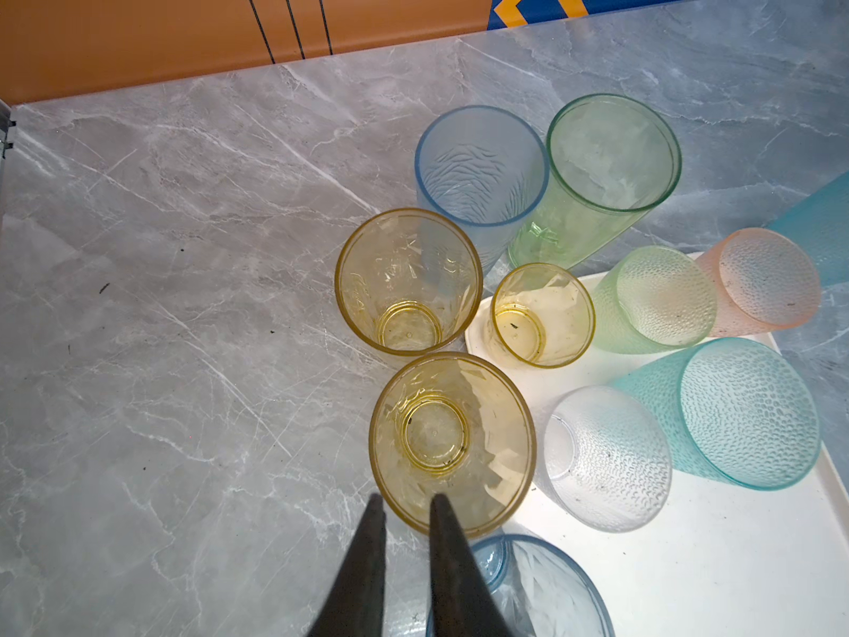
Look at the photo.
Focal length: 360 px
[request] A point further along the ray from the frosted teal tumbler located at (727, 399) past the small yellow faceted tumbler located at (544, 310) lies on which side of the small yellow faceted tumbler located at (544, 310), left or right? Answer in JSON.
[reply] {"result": "left"}
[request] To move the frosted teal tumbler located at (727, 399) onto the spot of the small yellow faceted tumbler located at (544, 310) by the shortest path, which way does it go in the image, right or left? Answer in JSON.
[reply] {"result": "left"}
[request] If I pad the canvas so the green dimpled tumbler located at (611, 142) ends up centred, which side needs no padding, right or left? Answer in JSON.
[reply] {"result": "left"}
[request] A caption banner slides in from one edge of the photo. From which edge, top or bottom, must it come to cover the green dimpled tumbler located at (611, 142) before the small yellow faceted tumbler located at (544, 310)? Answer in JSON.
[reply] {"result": "top"}
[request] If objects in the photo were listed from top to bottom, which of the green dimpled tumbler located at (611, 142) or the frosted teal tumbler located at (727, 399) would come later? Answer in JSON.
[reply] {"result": "the frosted teal tumbler"}
